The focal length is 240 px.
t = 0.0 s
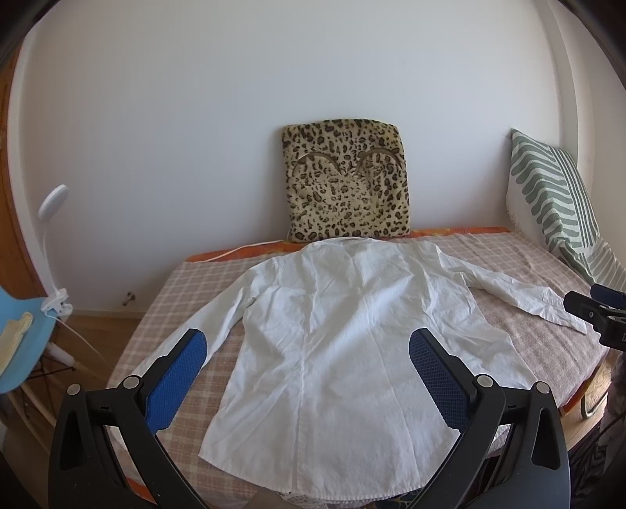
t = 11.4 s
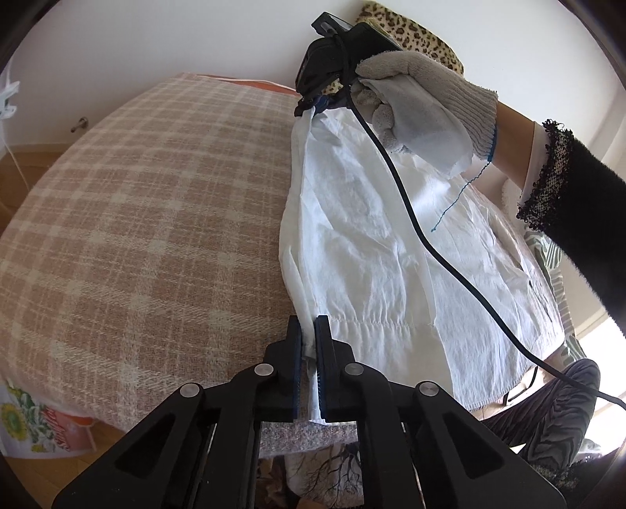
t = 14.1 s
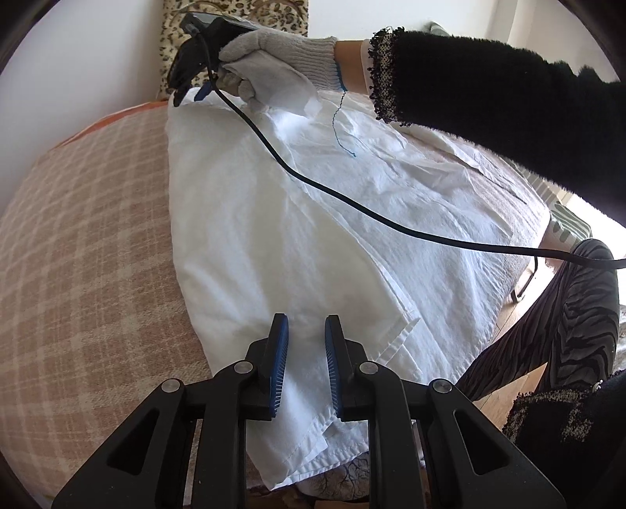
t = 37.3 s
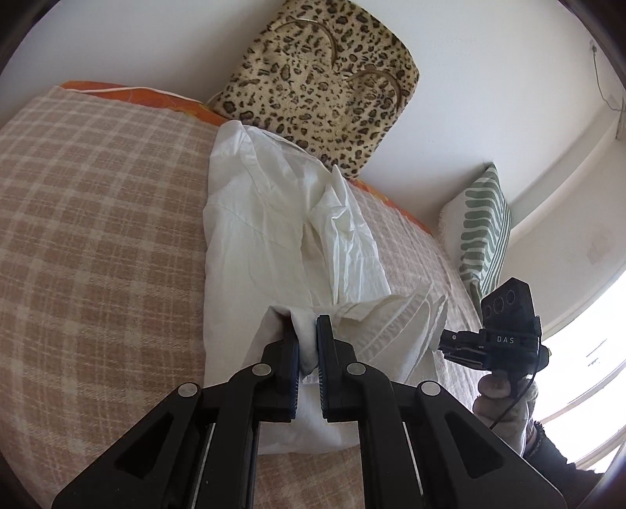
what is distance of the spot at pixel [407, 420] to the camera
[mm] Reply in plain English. Somewhere near 64 millimeters.
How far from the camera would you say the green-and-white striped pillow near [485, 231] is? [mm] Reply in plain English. It's about 711 millimeters away.
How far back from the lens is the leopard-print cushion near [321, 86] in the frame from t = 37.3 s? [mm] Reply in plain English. About 368 millimeters from the camera.
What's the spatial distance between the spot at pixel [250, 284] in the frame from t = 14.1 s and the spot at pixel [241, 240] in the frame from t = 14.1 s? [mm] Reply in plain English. About 28 millimeters apart.
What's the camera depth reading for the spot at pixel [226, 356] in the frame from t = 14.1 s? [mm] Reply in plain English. That's 99 millimeters.
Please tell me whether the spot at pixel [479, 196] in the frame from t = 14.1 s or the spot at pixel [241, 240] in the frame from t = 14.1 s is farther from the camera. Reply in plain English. The spot at pixel [479, 196] in the frame from t = 14.1 s is deeper.
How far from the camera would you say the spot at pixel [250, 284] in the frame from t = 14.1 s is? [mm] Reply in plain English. Depth: 121 millimeters.
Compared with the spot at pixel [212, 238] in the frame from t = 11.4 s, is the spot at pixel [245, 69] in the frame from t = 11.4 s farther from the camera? Yep
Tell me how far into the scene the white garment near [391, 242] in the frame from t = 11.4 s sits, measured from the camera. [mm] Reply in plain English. Looks like 177 millimeters.
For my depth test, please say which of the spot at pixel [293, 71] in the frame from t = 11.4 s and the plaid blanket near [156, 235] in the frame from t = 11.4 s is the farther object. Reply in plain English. The spot at pixel [293, 71] in the frame from t = 11.4 s, it's more distant.
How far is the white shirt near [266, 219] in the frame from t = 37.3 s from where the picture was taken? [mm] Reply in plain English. Maybe 214 millimeters.
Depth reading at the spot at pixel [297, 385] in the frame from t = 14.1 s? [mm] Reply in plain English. Depth: 95 millimeters.
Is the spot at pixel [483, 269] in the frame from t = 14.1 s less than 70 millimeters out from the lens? Nope
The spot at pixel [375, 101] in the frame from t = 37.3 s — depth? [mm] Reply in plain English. It's 406 millimeters away.
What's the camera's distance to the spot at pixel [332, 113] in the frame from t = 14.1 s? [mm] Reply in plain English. I'd estimate 298 millimeters.
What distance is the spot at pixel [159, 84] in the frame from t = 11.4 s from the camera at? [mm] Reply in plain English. 280 millimeters.
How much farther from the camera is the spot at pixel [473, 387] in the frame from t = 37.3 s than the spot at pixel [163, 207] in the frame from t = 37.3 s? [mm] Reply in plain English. Something like 173 millimeters.
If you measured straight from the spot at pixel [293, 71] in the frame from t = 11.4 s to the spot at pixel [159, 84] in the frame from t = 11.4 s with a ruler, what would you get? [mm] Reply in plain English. Roughly 320 millimeters in a straight line.
